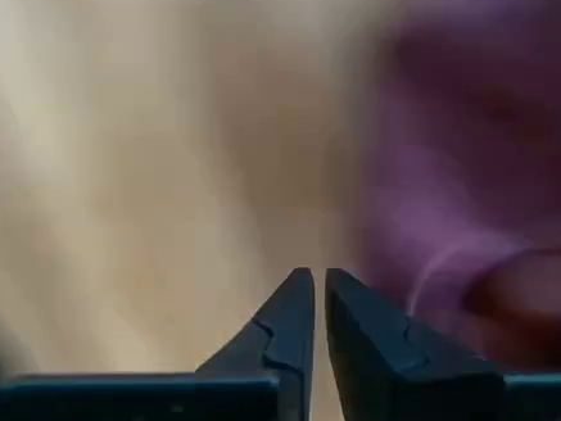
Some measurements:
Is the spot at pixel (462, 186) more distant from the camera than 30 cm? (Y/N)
N
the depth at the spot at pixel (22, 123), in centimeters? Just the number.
16.0
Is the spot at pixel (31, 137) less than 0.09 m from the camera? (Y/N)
N
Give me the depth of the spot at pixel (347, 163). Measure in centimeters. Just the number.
15.3
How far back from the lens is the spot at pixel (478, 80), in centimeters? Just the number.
14.0
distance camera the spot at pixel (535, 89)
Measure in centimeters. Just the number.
13.7
